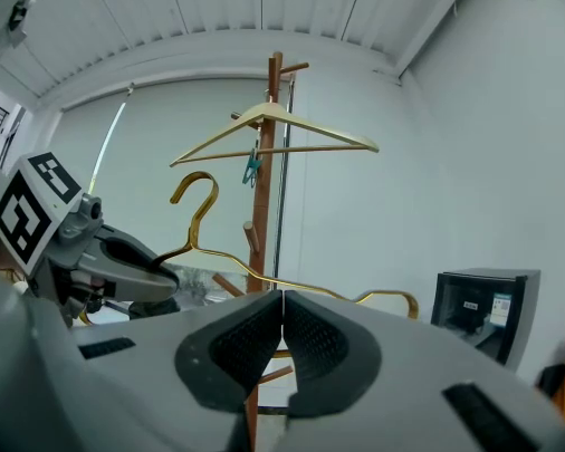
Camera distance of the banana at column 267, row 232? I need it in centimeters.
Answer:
can't see any banana
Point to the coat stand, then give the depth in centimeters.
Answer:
column 262, row 209, 34.2 cm
